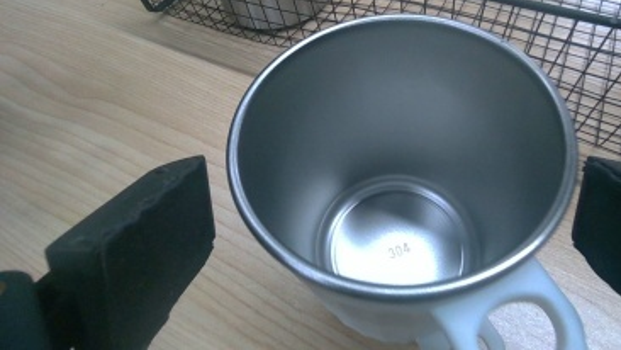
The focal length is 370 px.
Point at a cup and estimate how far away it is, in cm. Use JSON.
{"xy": [402, 141], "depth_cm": 14.9}
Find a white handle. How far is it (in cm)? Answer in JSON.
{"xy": [525, 286], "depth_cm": 7.9}
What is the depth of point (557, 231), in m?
0.175
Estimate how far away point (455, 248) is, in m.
0.147
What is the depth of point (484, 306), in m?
0.077
